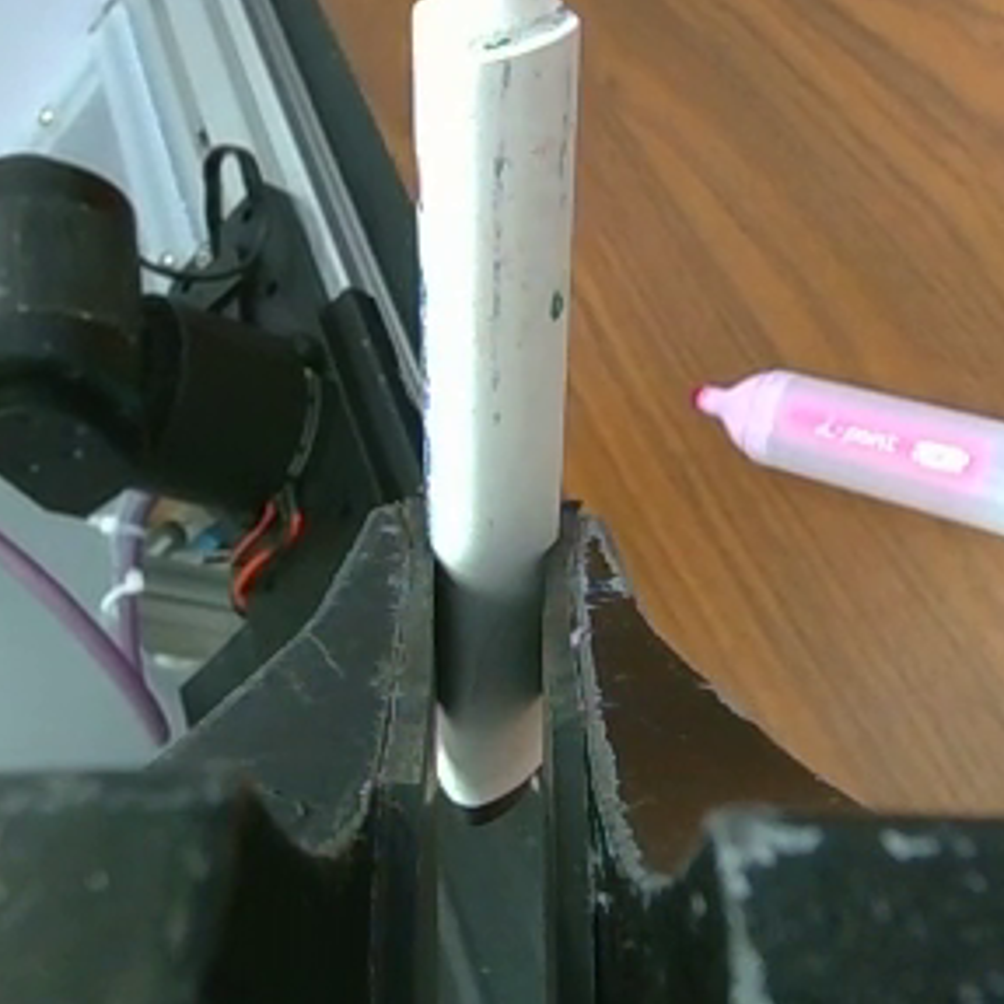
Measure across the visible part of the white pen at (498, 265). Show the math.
Physical size ≈ 1.2 cm
Opposite edges: (421, 265), (568, 265)
Apparent size = 568 - 421 = 147 px
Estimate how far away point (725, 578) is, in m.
0.346
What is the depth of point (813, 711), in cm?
32.0
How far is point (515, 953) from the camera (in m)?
0.353
